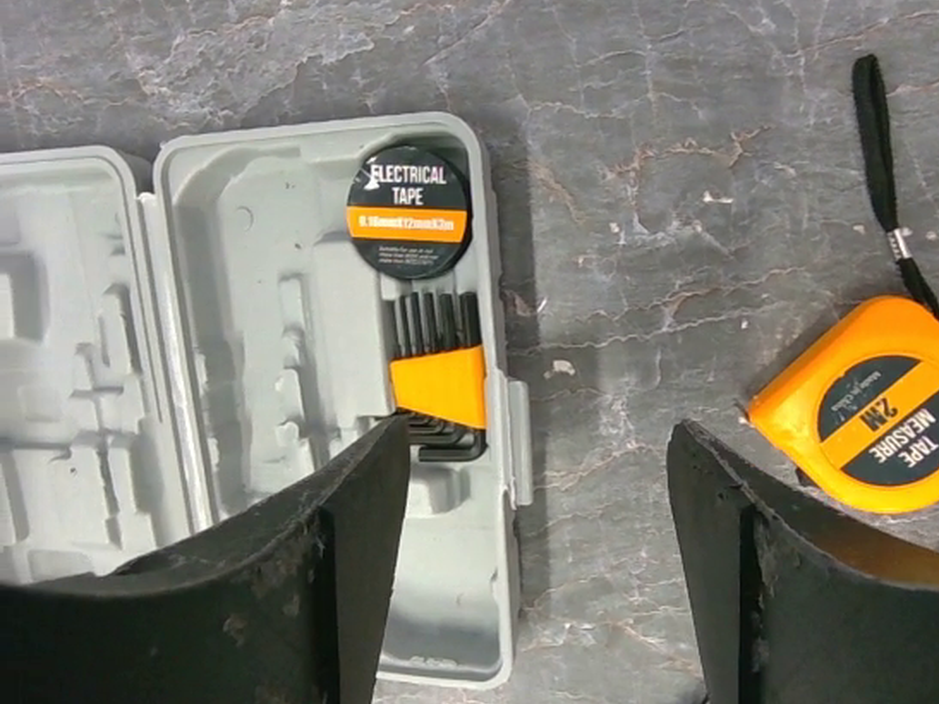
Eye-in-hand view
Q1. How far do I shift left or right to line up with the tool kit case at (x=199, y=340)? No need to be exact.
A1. For the tool kit case at (x=199, y=340): 127 mm to the left.

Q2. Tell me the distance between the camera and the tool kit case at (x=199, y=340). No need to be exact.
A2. Roughly 252 mm from the viewpoint.

